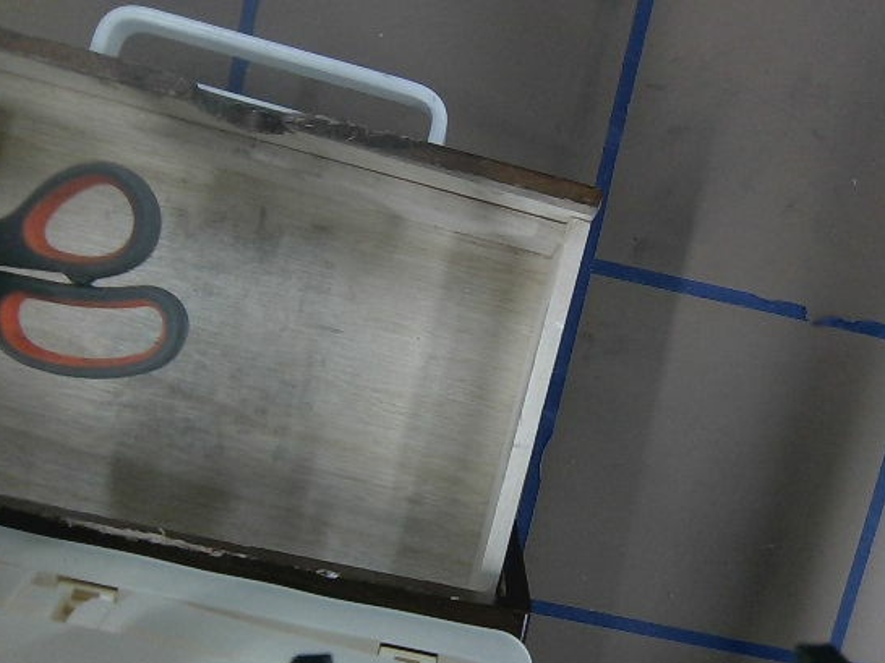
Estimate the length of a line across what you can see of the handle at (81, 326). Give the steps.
Physical size ≈ 4.5 cm
Edge pixels: (76, 377), (85, 288)
Size in the image = √((85 − 76)² + (377 − 288)²) = 89 px
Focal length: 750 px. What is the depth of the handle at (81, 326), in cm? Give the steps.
Distance from the camera = focal length × physical size ÷ size in the image = 750 × 4.5 ÷ 89 = 37.9 cm
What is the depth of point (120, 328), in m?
0.38
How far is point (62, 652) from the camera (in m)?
0.24
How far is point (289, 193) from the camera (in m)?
0.38
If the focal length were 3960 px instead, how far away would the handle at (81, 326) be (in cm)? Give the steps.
Distance from the camera = focal length × physical size ÷ size in the image = 3960 × 4.5 ÷ 89 = 200.2 cm
